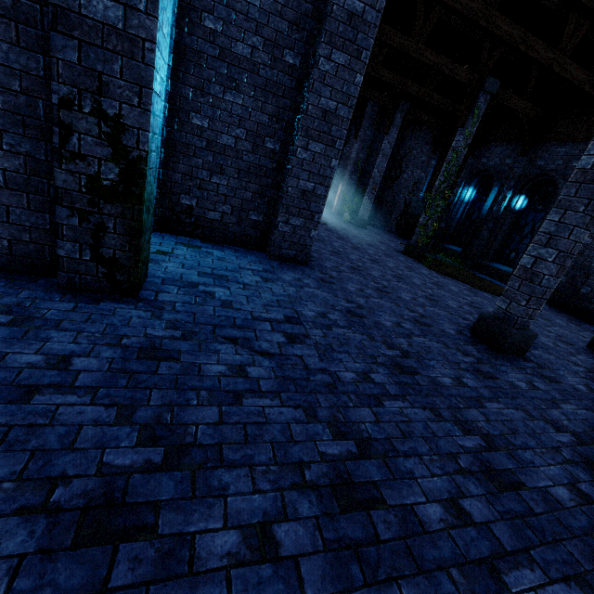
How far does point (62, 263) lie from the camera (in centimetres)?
333

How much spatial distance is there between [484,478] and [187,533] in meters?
2.43

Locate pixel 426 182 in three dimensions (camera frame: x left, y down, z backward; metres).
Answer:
(-8.20, -7.26, -18.81)

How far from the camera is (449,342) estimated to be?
5.20 meters

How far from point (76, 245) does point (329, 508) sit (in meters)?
3.56

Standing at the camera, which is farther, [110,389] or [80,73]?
[80,73]

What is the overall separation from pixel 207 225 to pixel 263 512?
5966 mm

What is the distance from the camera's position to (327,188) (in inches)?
257

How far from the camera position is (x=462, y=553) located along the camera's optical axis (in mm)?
1936

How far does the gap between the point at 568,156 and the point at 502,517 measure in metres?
14.9

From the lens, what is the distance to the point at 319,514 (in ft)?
6.29

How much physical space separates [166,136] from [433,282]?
27.3 feet

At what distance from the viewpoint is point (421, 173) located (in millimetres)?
19375

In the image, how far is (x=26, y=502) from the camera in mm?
1563

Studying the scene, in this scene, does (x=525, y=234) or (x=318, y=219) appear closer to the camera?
(x=318, y=219)

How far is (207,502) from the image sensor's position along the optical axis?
1.80 meters

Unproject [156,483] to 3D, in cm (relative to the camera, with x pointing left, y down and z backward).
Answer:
(86, 114, -182)

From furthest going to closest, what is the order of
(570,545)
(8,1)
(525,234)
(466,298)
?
(525,234) → (466,298) → (8,1) → (570,545)

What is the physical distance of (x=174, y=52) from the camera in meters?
5.26

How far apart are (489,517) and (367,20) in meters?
7.39

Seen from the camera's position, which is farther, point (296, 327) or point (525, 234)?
point (525, 234)

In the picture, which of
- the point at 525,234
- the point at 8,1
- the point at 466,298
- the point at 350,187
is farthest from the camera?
the point at 350,187

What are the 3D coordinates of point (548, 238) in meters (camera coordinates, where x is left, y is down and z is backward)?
(-4.15, -0.97, -4.91)
